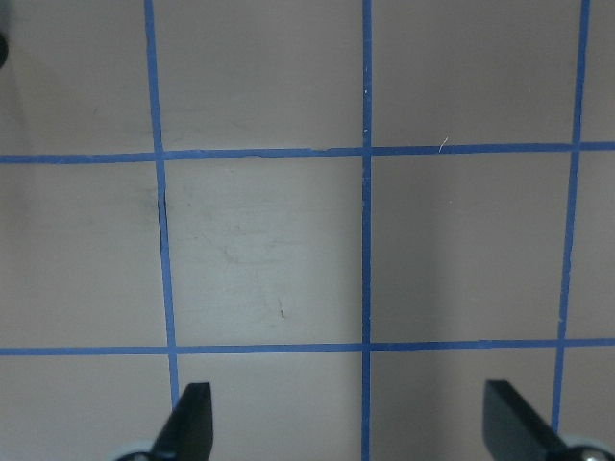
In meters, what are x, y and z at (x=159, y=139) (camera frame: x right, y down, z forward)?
(-0.175, -0.104, 0.513)

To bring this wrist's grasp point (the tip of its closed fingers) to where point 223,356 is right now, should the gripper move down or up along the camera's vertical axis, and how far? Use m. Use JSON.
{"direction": "down", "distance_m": 0.099}

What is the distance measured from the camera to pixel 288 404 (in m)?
0.56

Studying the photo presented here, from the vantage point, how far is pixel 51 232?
529 mm

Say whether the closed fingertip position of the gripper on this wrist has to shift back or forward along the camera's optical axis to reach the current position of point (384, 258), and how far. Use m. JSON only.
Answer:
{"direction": "forward", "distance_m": 0.372}

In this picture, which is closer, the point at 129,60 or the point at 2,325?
the point at 129,60

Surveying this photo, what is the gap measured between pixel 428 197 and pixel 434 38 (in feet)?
0.58

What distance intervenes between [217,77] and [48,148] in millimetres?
214

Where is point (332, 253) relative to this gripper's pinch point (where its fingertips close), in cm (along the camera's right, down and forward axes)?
(1.2, -3.1, 37.1)

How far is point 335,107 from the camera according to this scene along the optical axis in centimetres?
50.6

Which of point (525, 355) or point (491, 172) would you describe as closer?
point (491, 172)

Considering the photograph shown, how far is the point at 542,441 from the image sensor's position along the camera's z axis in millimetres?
110

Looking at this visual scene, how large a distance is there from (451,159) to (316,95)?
172mm

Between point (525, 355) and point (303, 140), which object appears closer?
point (303, 140)

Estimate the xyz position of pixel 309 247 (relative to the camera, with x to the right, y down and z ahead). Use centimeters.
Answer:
(-0.2, 2.1, 53.1)

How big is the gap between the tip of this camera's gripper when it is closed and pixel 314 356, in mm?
403

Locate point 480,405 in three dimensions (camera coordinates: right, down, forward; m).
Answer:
(0.214, 0.222, 0.560)

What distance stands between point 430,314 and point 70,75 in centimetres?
50.4

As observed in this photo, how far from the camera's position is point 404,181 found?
20.42 inches

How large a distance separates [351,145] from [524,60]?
0.705ft

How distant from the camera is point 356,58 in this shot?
49.8 cm

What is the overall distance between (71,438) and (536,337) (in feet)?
1.98

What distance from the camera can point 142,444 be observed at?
570mm

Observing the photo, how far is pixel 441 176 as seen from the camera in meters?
0.52

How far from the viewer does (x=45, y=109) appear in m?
0.51
